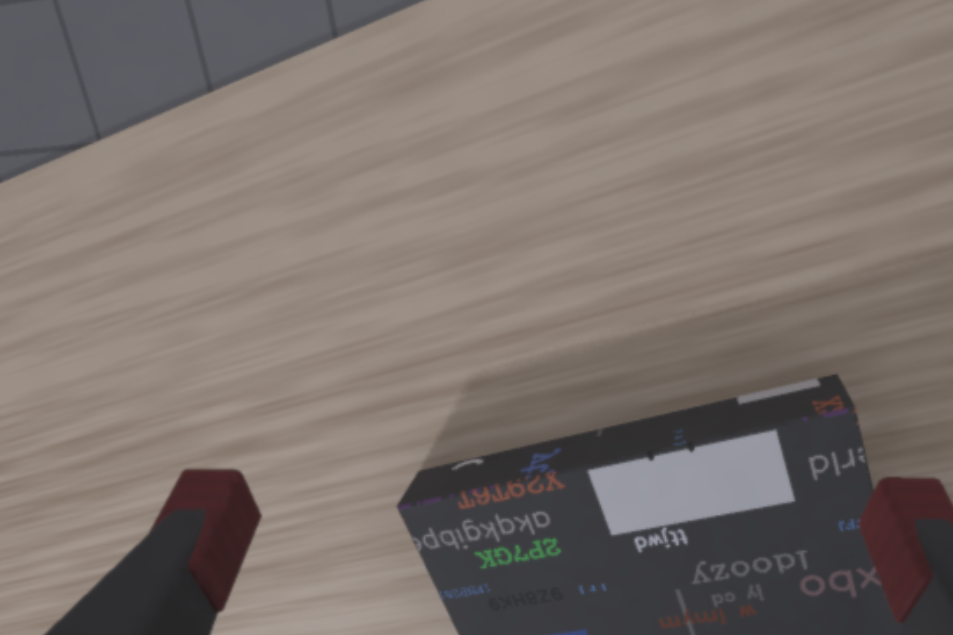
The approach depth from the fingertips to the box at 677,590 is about 53 mm.
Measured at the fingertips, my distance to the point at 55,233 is 230 mm.
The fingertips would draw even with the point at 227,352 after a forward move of 119 mm.
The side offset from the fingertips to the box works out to 40 mm right.
